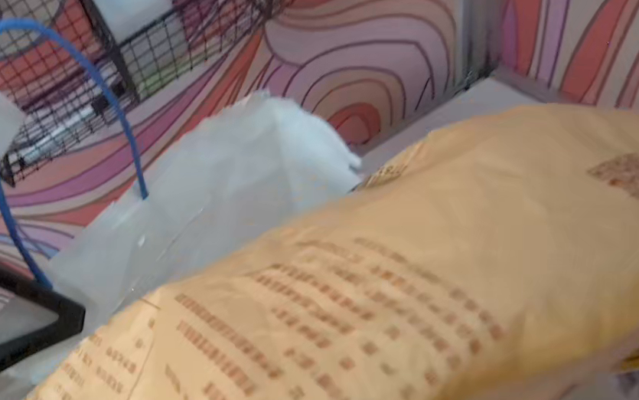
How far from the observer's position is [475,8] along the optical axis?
0.718m

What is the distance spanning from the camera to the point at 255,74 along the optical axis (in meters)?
0.604

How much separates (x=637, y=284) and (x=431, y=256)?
4.1cm

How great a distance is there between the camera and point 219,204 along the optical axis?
30.3 cm

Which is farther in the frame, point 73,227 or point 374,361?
point 73,227

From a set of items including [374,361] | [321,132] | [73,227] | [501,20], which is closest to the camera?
[374,361]

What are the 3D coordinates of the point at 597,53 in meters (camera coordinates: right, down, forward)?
(0.271, -0.139, 0.651)

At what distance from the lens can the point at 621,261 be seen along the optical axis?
131mm

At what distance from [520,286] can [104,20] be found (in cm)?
30.7

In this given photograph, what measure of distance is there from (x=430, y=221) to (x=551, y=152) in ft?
0.158

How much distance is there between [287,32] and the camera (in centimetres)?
60.1

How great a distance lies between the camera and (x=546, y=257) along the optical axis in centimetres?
12.7

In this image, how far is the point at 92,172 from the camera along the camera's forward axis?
545mm

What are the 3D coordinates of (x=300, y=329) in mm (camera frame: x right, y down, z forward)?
(-5, 24, 101)

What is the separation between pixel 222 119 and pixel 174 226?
6.8 cm

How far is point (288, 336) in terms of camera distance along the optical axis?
0.100 m

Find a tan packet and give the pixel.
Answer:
(385, 325)

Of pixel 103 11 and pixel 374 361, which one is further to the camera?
pixel 103 11
